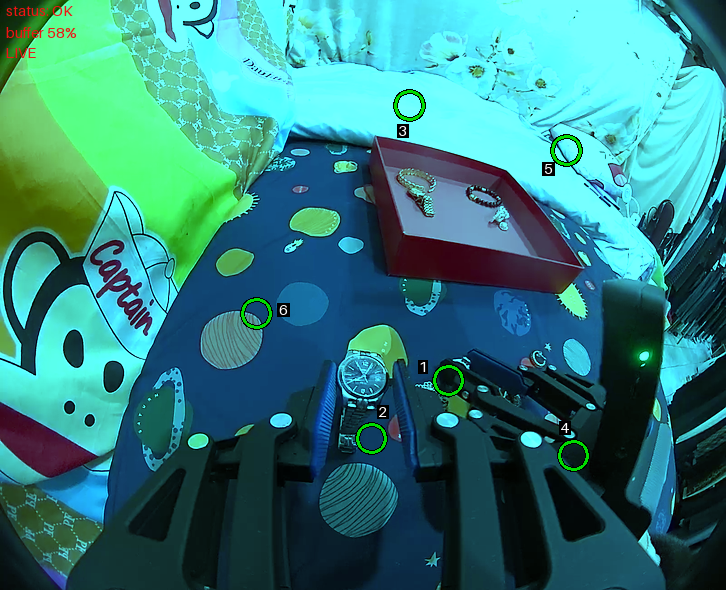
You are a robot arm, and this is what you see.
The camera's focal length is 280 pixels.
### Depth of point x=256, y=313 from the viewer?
The camera is 20.1 cm from point x=256, y=313.

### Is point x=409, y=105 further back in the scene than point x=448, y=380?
yes

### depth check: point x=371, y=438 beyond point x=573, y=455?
yes

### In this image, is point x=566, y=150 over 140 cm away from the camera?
no

